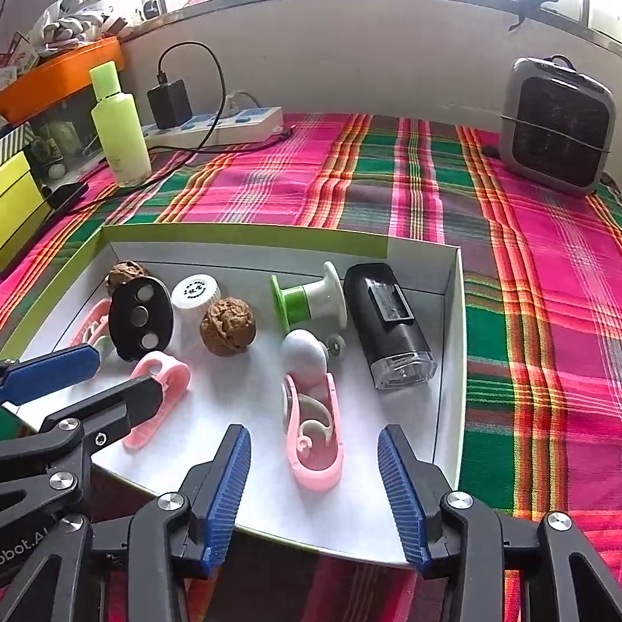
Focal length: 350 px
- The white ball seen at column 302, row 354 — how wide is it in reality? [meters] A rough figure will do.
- approximately 0.02 metres
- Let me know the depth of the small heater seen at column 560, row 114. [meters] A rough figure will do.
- approximately 0.20 metres
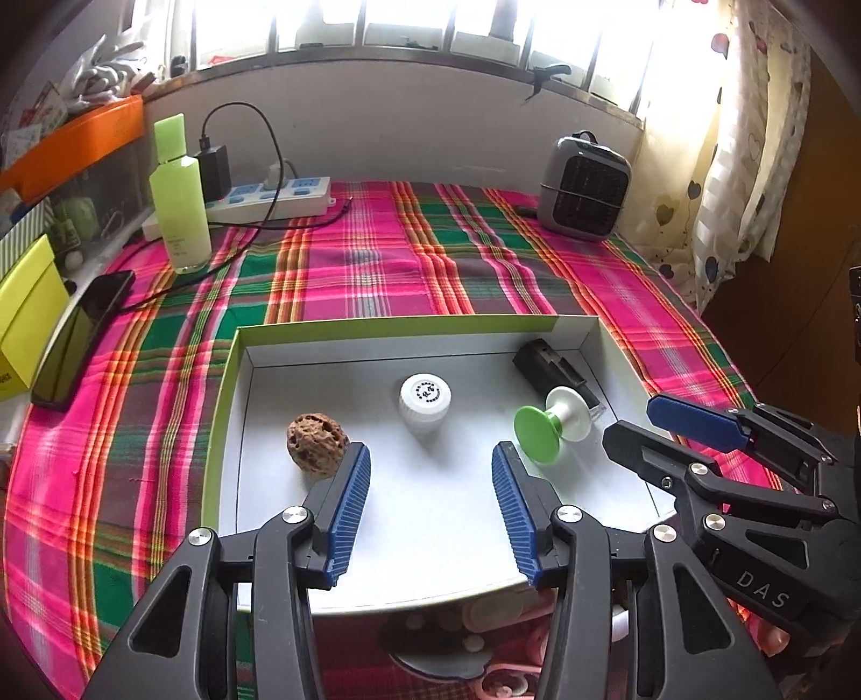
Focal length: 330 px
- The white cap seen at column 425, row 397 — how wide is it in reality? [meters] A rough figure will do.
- approximately 0.03 metres
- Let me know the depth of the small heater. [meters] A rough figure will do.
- approximately 0.32 metres
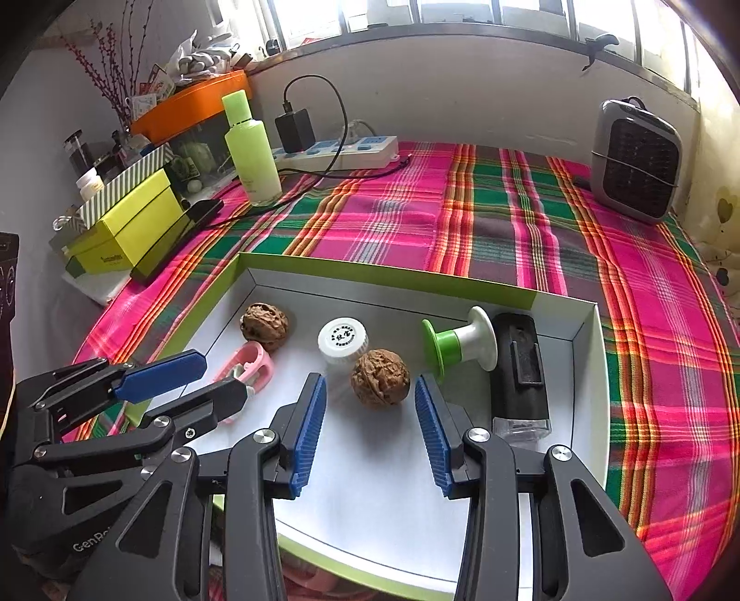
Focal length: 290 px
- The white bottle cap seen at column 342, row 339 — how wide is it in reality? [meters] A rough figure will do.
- approximately 0.03 metres
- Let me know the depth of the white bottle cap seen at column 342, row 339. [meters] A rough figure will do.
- approximately 0.15 metres
